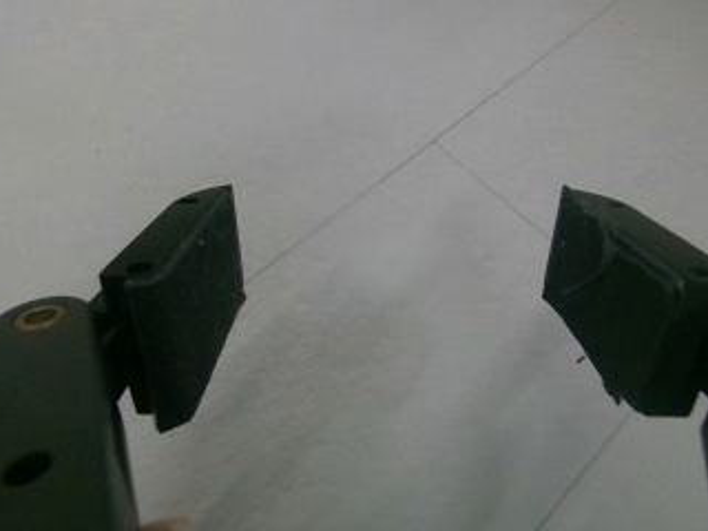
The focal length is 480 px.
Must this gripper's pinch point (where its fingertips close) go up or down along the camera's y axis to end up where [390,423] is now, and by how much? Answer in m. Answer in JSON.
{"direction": "down", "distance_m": 0.044}

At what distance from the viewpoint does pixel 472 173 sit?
15.0cm

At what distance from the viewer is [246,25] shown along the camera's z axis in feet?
0.581

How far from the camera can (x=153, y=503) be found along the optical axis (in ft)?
0.363

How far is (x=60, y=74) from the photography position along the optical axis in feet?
0.548

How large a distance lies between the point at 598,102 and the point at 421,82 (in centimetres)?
6.1

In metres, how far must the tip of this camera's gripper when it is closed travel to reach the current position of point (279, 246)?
0.042

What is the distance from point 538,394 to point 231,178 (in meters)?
0.108

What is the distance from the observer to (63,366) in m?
0.065

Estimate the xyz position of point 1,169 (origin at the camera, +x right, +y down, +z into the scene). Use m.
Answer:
(-0.110, -0.030, 0.150)

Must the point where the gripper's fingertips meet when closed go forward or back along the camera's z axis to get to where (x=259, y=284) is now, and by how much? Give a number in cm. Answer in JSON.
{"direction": "forward", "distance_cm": 2.7}

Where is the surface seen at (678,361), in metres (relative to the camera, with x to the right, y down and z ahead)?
(0.052, 0.016, 0.076)

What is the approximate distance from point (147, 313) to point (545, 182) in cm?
12.2

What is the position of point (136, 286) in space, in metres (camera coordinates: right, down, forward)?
(-0.034, 0.003, 0.074)

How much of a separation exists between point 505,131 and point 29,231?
0.149 meters

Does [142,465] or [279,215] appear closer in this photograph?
[142,465]

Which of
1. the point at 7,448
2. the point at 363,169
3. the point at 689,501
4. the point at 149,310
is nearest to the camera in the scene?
the point at 7,448

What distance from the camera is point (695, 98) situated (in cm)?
16.2

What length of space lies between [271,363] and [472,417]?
0.173 feet

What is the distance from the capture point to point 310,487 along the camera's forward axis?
0.112 metres

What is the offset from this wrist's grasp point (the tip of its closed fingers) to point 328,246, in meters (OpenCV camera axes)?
(-0.014, -0.001, 0.032)

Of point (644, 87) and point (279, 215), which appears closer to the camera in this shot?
point (279, 215)

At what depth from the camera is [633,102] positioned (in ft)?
0.531

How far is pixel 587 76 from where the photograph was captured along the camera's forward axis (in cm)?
16.7

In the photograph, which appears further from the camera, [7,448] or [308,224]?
[308,224]

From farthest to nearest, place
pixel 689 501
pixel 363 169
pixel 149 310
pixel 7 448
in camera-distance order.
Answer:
pixel 363 169 → pixel 689 501 → pixel 149 310 → pixel 7 448

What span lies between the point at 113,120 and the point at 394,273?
0.106m
